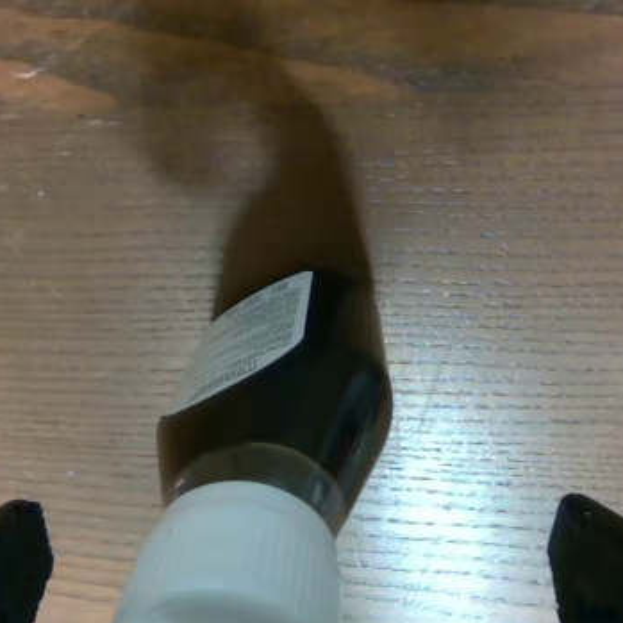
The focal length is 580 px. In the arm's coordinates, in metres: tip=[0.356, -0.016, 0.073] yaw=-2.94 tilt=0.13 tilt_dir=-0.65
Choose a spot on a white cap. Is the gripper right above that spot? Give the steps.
White cap: at (236, 563)
Where the gripper would land: (306, 336)
Error right in the picture ≈ -0.003 m
Error up in the picture ≈ 0.014 m, ignoring height (the point only appears below the landing spot because of the viewpoint)
Picture right, in the arm's axes = (cos(yaw), sin(yaw)) = (cos(-2.94), sin(-2.94)) = (-0.980, -0.200)
Picture up, in the arm's axes = (-sin(yaw), cos(yaw)) = (0.200, -0.980)
Move = error right × picture right + error up × picture up = -0.003 × (-0.980, -0.200) + 0.014 × (0.200, -0.980) = (0.006, -0.013) m
New position = tip + move = (0.356, -0.016) + (0.006, -0.013) = (0.362, -0.029) m
Length of the move = √(0.006² + (-0.013)²) = 0.014 m
Lined up (within 0.02 m)? 0.014 < 0.02, so yes
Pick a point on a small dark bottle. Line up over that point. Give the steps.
Small dark bottle: at (281, 386)
Where the gripper would land: (306, 336)
Error right in the picture ≈ -0.001 m
Error up in the picture ≈ 0.019 m, ignoring height (the point only appears below the landing spot because of the viewpoint)
Picture right, in the arm's axes = (cos(yaw), sin(yaw)) = (cos(-2.94), sin(-2.94)) = (-0.980, -0.200)
Picture up, in the arm's axes = (-sin(yaw), cos(yaw)) = (0.200, -0.980)
Move = error right × picture right + error up × picture up = -0.001 × (-0.980, -0.200) + 0.019 × (0.200, -0.980) = (0.005, -0.018) m
New position = tip + move = (0.356, -0.016) + (0.005, -0.018) = (0.361, -0.034) m
Length of the move = √(0.005² + (-0.018)²) = 0.019 m
Lined up before the move (within 0.02 m)? 0.019 < 0.02, so yes
